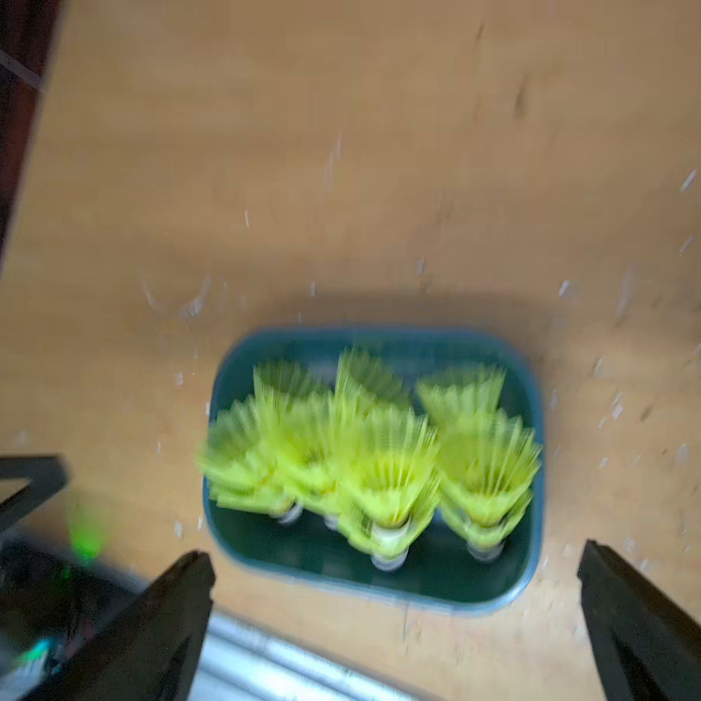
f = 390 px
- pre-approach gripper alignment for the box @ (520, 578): 0.079 metres to the right; 0.126 metres down.
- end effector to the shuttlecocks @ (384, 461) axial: 0.124 metres.
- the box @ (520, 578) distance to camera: 0.228 metres.
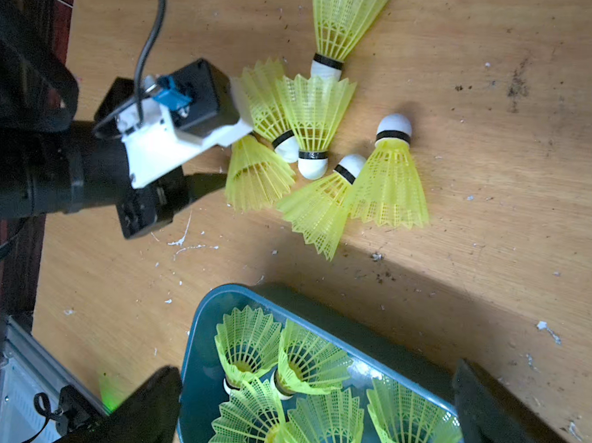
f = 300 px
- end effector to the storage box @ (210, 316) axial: 0.134 metres.
